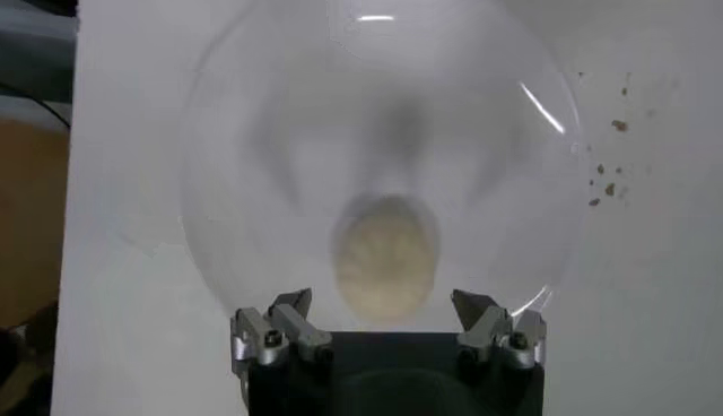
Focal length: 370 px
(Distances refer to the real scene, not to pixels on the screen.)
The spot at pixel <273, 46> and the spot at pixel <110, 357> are 10.7 inches apart.
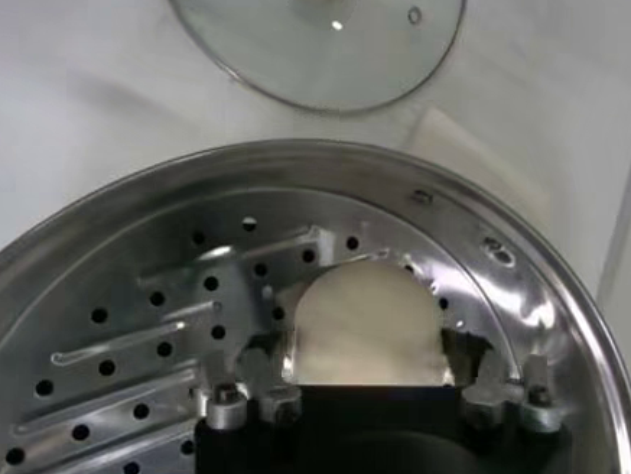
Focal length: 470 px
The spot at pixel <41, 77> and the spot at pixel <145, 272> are 8.7 inches apart.
